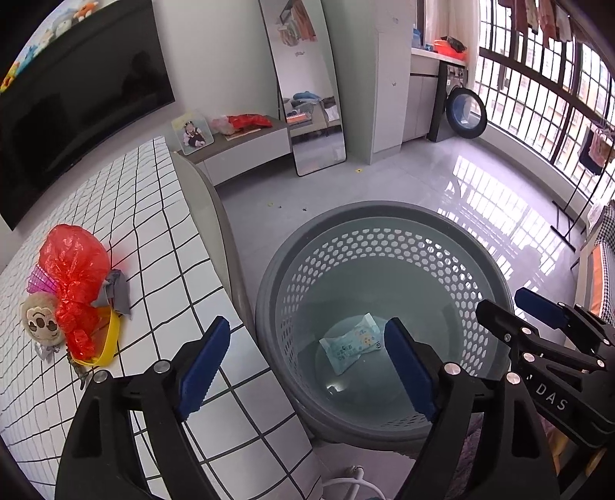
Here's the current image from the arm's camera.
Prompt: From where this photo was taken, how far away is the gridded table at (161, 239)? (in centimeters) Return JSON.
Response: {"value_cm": 23.2}

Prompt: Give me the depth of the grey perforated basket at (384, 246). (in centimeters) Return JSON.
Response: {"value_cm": 31.7}

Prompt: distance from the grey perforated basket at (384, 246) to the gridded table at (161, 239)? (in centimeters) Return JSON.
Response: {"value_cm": 28.7}

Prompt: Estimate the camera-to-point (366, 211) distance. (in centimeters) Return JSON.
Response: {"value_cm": 27.7}

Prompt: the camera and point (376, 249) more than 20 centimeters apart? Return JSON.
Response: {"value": true}

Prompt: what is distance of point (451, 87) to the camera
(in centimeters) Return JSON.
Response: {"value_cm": 141.7}

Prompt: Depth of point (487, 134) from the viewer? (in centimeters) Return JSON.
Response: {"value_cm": 180.7}

